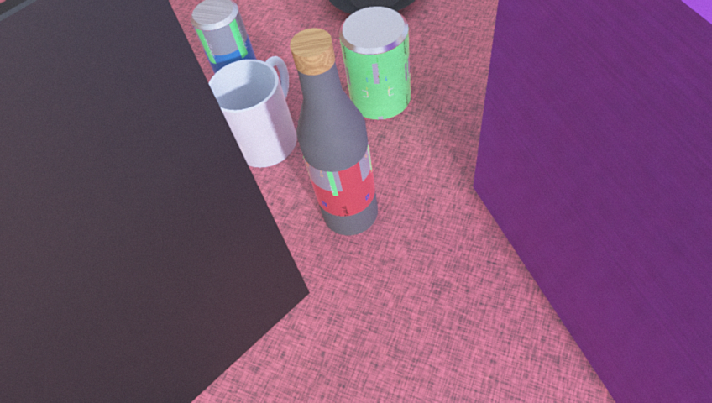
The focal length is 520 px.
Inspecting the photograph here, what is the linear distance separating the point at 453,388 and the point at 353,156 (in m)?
0.22

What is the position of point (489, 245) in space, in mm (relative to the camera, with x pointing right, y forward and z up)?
(133, 523, -44)

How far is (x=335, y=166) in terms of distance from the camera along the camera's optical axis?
0.44 metres

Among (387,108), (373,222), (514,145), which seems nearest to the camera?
(514,145)

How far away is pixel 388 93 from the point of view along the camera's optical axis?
587 mm

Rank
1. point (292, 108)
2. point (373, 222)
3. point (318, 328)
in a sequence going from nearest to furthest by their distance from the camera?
point (318, 328) < point (373, 222) < point (292, 108)

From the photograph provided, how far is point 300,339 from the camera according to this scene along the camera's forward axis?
493 mm

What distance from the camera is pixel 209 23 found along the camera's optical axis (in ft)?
1.80

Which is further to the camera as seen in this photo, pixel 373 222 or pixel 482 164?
pixel 373 222

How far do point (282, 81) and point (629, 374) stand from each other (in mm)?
464

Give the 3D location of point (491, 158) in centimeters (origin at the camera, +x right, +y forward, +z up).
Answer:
(12.6, 48.4, 4.0)

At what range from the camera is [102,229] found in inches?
9.35

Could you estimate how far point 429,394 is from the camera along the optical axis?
1.489 ft

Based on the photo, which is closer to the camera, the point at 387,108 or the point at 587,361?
the point at 587,361

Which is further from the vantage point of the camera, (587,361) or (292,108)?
(292,108)

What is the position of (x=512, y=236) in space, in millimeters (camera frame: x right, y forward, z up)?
(153, 508, -34)

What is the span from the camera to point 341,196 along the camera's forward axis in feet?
1.59

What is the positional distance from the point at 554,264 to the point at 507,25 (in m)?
0.20

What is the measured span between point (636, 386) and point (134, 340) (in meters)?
0.35

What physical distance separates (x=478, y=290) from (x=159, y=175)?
0.34 m

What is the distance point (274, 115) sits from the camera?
55.5cm

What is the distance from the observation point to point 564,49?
314mm

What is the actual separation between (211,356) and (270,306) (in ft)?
0.18
